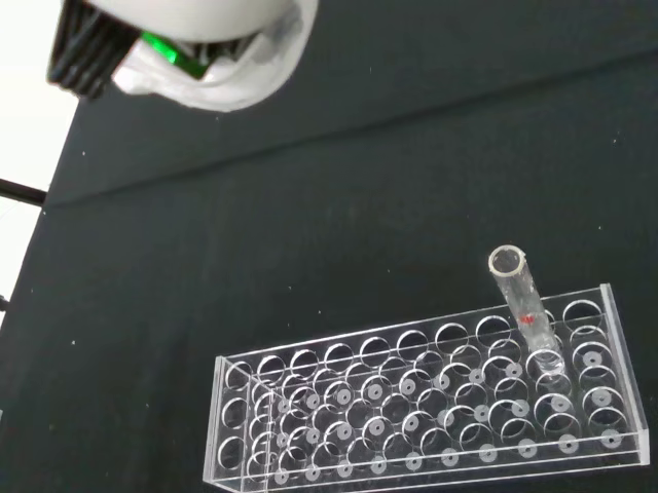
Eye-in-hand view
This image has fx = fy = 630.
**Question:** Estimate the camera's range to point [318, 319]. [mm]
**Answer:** 486 mm

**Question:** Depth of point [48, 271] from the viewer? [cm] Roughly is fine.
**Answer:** 65 cm

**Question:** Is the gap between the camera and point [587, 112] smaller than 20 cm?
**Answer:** no

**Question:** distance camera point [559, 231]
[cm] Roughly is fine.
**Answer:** 44 cm

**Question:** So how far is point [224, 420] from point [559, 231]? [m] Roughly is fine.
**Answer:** 0.26 m

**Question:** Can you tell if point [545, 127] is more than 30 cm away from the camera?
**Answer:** yes

